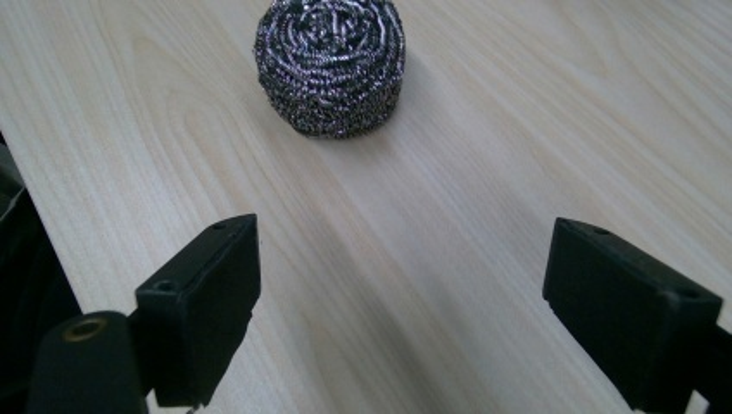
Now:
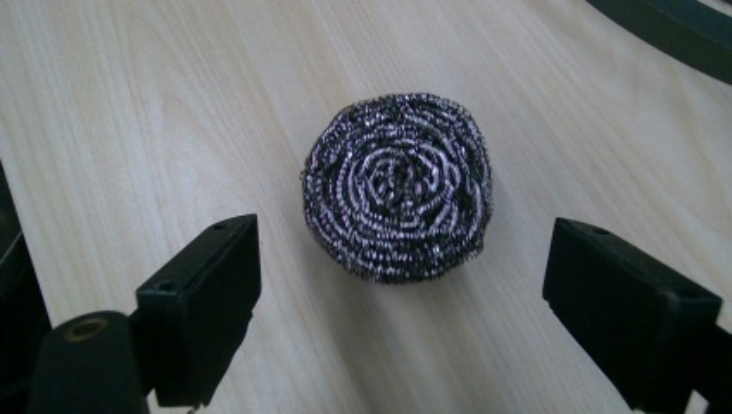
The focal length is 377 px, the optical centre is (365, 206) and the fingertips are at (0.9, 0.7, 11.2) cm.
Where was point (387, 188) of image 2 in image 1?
[318, 29]
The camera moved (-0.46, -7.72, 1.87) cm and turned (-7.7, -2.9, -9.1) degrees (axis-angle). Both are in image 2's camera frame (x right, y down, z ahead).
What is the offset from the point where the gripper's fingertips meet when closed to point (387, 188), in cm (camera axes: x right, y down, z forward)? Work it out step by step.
Same point in image 1: (318, 29)
Lens distortion: small
With the camera's turn undone = (318, 29) rotated by (7.7, 2.9, 9.1) degrees = (369, -41)
Shift in y = -41 - 188 = -229 px
Pixels from centre = -41 - 206 = -247 px
Depth = (focal length × move down - pixels from centre × move ahead) / shift = (377 × (-7.72) - (-247) × 1.87) / (-229) = (-2910.44 - (-461.89)) / (-229) = -2448.55 / (-229) = 10.7 cm
Right of the camera = (x - centre x) × depth / focal length = (387 - 365) × 10.7 / 377 = 0.6 cm
Down from the camera = (y - centre y) × depth / focal length = (188 - 206) × 10.7 / 377 = -0.5 cm
Offset = (right, down, depth) - fingertips = (0.6, -0.5, 10.7) - (0.9, 0.7, 11.2) = (-0.3, -1.2, -0.5) cm
Is that point where the fingertips would close? maybe
